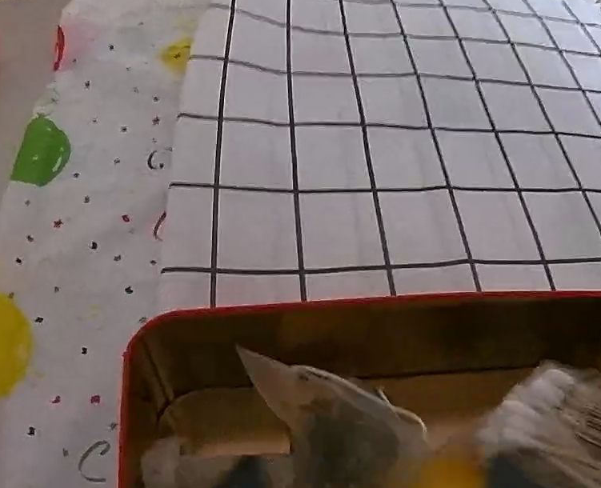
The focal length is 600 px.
Pixel 426,227 has a depth from the camera of 28 cm.
The Euclidean distance from pixel 125,55 to pixel 526,443 measures 33 cm.
Pixel 455,175 and pixel 455,283 differ in depth, and the closer of them is pixel 455,283.
The actual distance between pixel 455,175 and pixel 455,283 is close to 7 cm.
